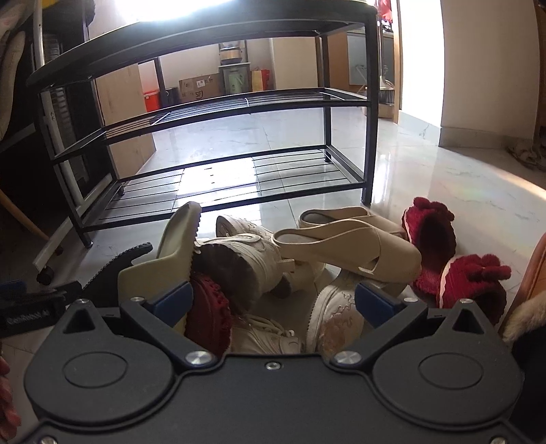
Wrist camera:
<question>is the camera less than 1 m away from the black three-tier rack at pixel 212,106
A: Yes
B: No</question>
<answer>A</answer>
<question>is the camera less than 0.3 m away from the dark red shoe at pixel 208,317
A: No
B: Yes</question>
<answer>B</answer>
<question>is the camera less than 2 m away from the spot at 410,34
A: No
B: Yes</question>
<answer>B</answer>
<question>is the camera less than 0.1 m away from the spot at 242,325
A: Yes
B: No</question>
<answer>B</answer>
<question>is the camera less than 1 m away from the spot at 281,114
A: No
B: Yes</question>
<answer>A</answer>
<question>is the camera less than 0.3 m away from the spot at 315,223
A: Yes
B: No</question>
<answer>B</answer>
